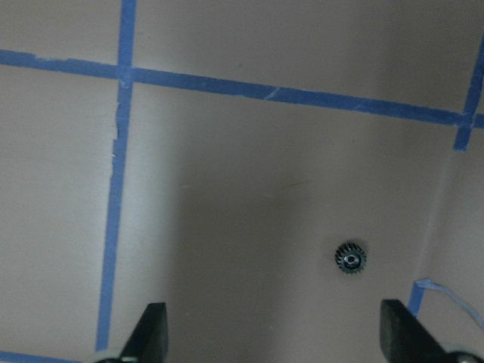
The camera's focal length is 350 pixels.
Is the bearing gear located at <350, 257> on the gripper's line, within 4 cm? No.
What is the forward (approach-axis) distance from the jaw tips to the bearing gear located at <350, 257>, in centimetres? 10.5
